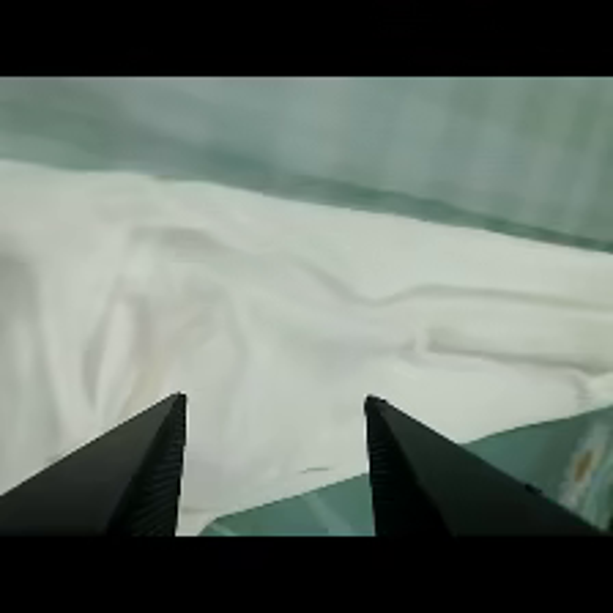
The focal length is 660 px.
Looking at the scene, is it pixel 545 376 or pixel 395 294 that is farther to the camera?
pixel 545 376

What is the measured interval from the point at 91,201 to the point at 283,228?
0.10 meters

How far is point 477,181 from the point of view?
412 mm

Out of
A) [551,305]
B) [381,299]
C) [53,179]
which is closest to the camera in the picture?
[53,179]

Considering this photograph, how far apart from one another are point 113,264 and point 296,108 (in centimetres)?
10.8

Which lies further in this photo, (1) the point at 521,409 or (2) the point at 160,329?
(1) the point at 521,409

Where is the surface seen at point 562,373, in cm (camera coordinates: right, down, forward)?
(25.3, 5.1, 60.1)

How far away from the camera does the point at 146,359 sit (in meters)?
0.29

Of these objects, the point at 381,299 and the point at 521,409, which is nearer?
the point at 381,299

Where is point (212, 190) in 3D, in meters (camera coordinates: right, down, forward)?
(-0.031, -0.054, 0.279)

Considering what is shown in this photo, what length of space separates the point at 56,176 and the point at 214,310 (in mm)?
99

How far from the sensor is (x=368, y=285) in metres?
0.38

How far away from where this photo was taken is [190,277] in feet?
0.95

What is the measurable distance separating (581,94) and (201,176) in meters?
0.33

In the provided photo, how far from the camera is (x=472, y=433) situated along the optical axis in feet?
1.72

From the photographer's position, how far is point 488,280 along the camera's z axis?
18.24 inches

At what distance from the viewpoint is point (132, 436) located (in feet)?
0.31

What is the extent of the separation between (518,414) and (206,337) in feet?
1.18

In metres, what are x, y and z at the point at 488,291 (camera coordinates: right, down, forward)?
(0.144, -0.018, 0.468)

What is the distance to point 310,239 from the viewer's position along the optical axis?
0.33m

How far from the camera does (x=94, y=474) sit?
0.264 feet

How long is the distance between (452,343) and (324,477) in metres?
0.13

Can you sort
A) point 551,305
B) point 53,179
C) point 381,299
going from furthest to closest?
point 551,305 → point 381,299 → point 53,179
